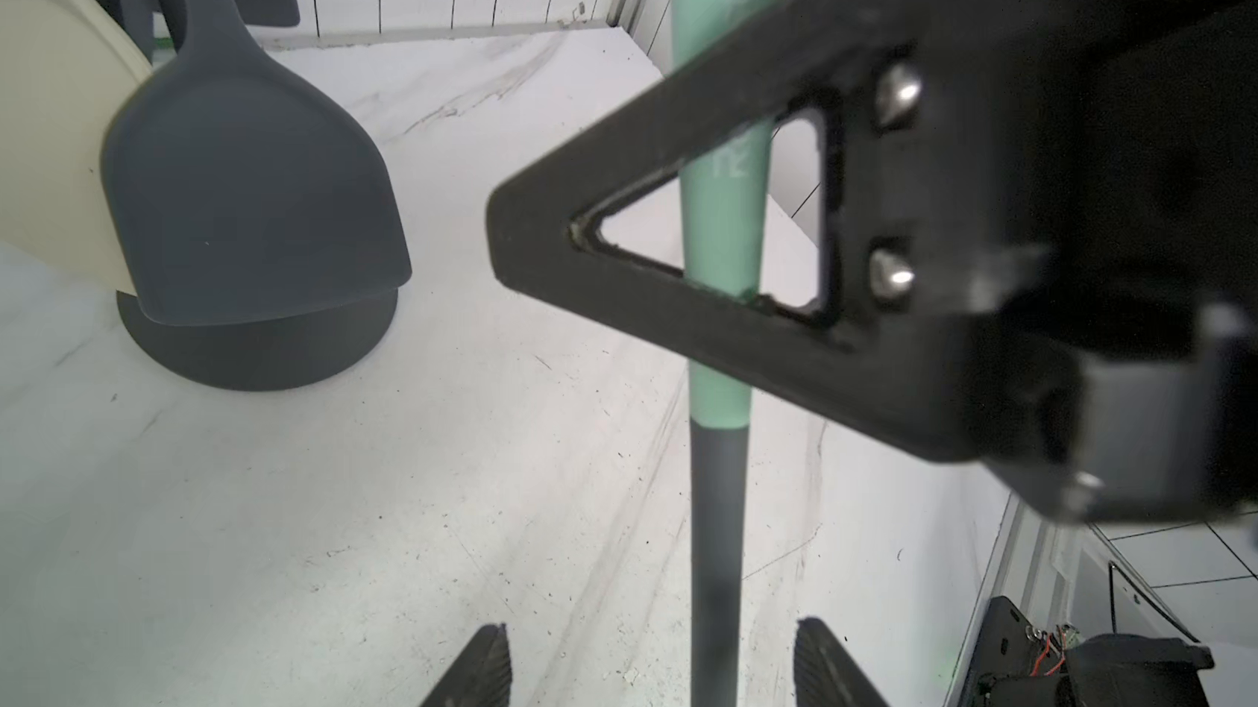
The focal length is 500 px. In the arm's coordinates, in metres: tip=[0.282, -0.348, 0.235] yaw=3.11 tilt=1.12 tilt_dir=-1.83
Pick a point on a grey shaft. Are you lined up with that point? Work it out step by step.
Grey shaft: pixel (716, 525)
Where the gripper would land if lowered straight down: (466, 695)
Gap right in the image ≈ 0.008 m
Gap up in the image ≈ 0.017 m
Image right, in the arm's axes = (cos(yaw), sin(yaw)) = (cos(3.11), sin(3.11)) = (-1.000, 0.032)
Image up, in the arm's axes = (-sin(yaw), cos(yaw)) = (-0.032, -1.000)
Move = gap right * image right + gap up * image up = 0.008 * (-1.000, 0.032) + 0.017 * (-0.032, -1.000) = (-0.009, -0.017) m
New position = tip + move = (0.282, -0.348) + (-0.009, -0.017) = (0.273, -0.365) m
Length of the move = sqrt((-0.009)^2 + (-0.017)^2) = 0.019 m
Lined up (within 0.02 m)? 0.019 < 0.02, so yes
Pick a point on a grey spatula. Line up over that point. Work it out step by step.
Grey spatula: pixel (252, 177)
Where the gripper would land if lowered straight down: (466, 695)
Gap right in the image ≈ -0.128 m
Gap up in the image ≈ 0.146 m
Image right, in the arm's axes = (cos(yaw), sin(yaw)) = (cos(3.11), sin(3.11)) = (-1.000, 0.032)
Image up, in the arm's axes = (-sin(yaw), cos(yaw)) = (-0.032, -1.000)
Move = gap right * image right + gap up * image up = -0.128 * (-1.000, 0.032) + 0.146 * (-0.032, -1.000) = (0.123, -0.150) m
New position = tip + move = (0.282, -0.348) + (0.123, -0.150) = (0.405, -0.498) m
Length of the move = sqrt(0.123^2 + (-0.150)^2) = 0.194 m
Lined up already (within 0.02 m)? 0.194 >= 0.02, so no
